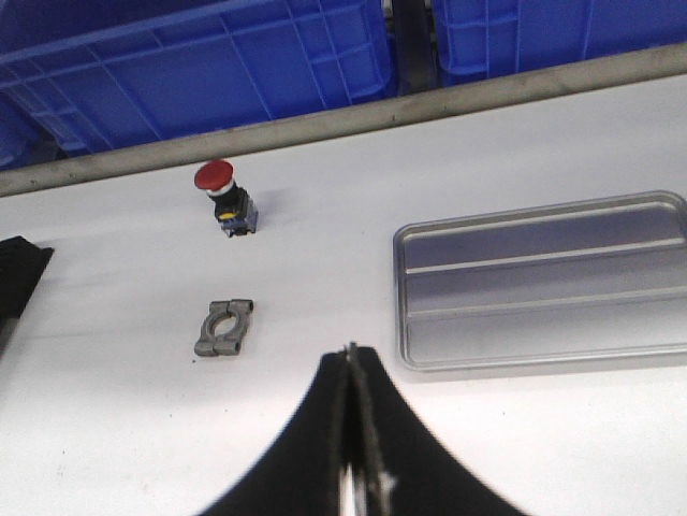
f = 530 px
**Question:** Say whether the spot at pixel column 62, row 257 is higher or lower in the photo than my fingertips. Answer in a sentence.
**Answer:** In the photo, the spot at pixel column 62, row 257 appears higher than the fingertips.

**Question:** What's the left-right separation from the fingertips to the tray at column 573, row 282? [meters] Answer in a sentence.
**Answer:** Seen from the wrist camera, the tray at column 573, row 282 is offset from the fingertips by 0.174 m right.

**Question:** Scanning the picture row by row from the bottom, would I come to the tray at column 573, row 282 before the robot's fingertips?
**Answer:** No.

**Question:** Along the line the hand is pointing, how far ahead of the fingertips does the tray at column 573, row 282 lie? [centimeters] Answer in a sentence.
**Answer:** The gripper's remaining advance to be level with the tray at column 573, row 282 is 27.5 cm.

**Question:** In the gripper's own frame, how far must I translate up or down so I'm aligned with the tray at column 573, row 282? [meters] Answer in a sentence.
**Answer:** The gripper's vertical error to the tray at column 573, row 282, expressed in its own frame, is 0.098 m down.

